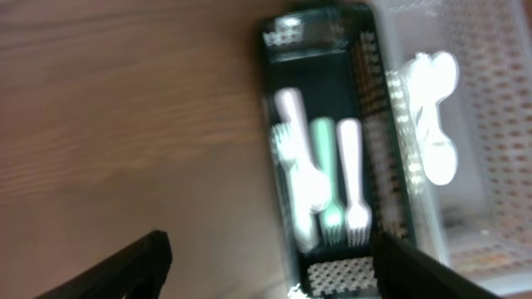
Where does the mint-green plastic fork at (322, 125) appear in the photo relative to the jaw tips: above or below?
The mint-green plastic fork at (322, 125) appears above the jaw tips in the photo.

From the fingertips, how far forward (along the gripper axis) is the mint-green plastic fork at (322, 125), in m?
0.252 m in the pointing direction.

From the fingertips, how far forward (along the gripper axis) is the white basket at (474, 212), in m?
0.200 m in the pointing direction.

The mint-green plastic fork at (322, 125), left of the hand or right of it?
My answer: right.

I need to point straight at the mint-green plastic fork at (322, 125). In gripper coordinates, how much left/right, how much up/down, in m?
You'd move 0.070 m to the right and 0.052 m down.

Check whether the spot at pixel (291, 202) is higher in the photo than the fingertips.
Yes.

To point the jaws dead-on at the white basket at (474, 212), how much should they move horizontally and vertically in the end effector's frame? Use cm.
Aligning the claw with the white basket at (474, 212) in the gripper frame takes 26.4 cm to the right and 14.8 cm down.

